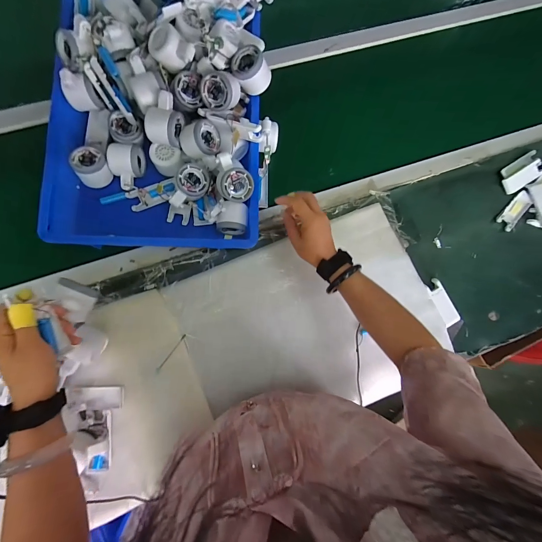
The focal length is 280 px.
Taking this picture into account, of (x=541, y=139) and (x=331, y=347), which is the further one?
(x=541, y=139)

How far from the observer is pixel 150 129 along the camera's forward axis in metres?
0.486

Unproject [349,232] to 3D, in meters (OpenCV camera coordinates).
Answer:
(0.168, -0.081, 0.590)

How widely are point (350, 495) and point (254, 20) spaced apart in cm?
76.0

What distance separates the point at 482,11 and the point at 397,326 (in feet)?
2.765

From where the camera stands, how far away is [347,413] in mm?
291

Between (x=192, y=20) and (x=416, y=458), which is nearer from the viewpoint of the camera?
(x=416, y=458)

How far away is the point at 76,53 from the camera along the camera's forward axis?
1.527 feet

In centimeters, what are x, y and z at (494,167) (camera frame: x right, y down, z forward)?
(52.0, -24.2, 64.2)

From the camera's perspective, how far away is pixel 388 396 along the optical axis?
0.521 meters

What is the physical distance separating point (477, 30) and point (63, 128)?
0.960 metres

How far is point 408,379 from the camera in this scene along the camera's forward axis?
1.198ft

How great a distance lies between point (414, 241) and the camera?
1.984 feet

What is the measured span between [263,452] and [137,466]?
33.5cm

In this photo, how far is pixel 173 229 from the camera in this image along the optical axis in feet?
1.769

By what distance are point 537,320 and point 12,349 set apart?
0.929 metres

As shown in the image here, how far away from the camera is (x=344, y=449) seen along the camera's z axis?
26.7cm

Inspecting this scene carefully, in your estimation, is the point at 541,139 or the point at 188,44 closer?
the point at 188,44

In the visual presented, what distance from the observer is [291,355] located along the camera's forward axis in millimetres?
569

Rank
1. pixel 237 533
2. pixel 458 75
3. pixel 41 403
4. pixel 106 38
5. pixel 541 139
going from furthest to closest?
pixel 458 75 → pixel 541 139 → pixel 106 38 → pixel 41 403 → pixel 237 533

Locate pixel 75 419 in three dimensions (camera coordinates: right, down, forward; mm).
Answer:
(-332, 253, 468)

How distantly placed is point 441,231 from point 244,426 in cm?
56.6

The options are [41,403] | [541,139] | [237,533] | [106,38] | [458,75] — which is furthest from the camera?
[458,75]
